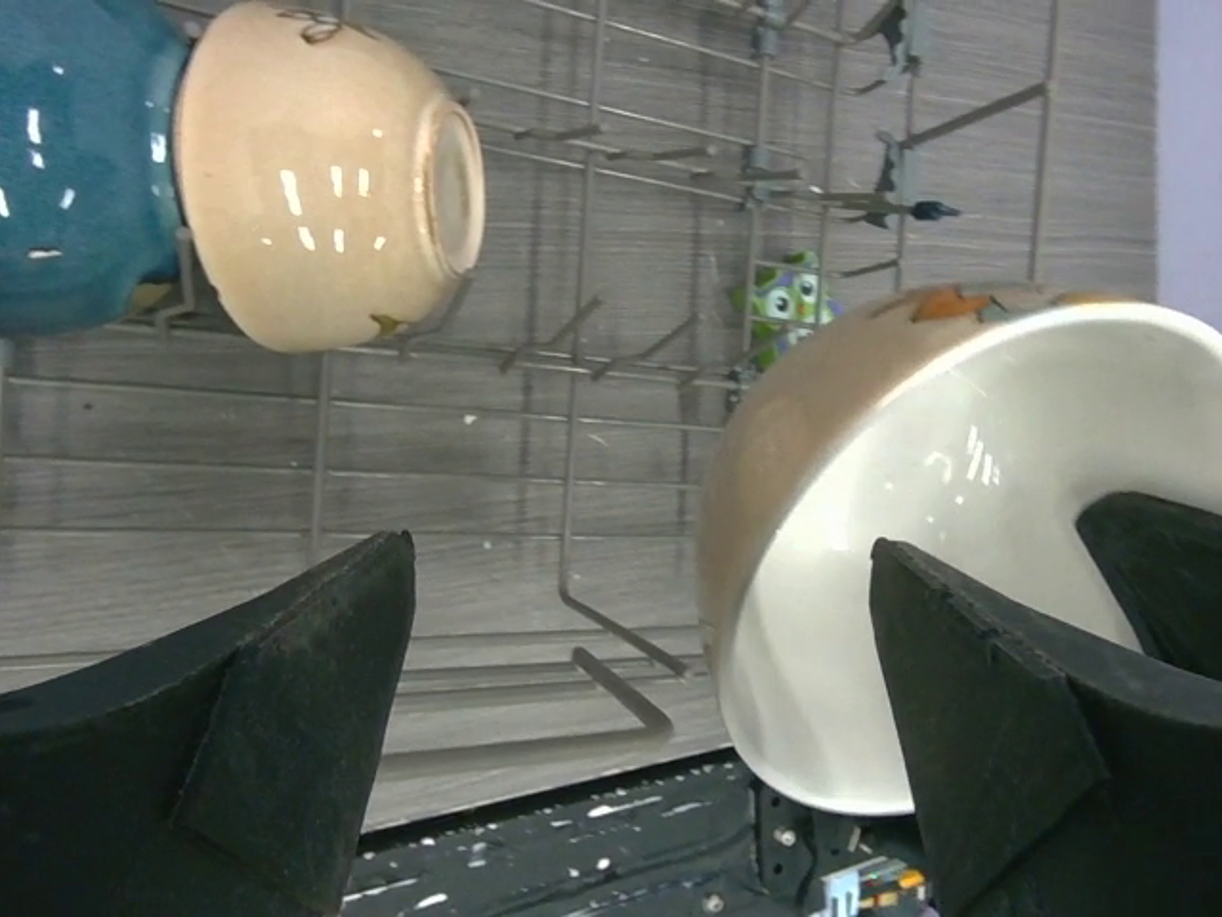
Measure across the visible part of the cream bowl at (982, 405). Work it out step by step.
Real size ≈ 10.0 cm
Opposite edges: (715, 678), (1206, 327)
Apparent size = √((1206 − 715)² + (678 − 327)²) = 604 px
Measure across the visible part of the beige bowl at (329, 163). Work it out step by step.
Real size ≈ 9.3 cm
Opposite edges: (179, 182), (482, 165)
Apparent size = √((482 − 179)² + (182 − 165)²) = 303 px
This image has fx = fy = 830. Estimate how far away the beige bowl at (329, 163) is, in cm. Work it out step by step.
Distance = focal length × real size ÷ apparent size = 830 × 9.3 ÷ 303 = 25.5 cm
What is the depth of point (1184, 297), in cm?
60.6
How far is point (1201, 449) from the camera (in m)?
0.16
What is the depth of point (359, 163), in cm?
25.1
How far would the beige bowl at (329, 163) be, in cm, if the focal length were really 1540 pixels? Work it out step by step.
Distance = focal length × real size ÷ apparent size = 1540 × 9.3 ÷ 303 = 47.3 cm
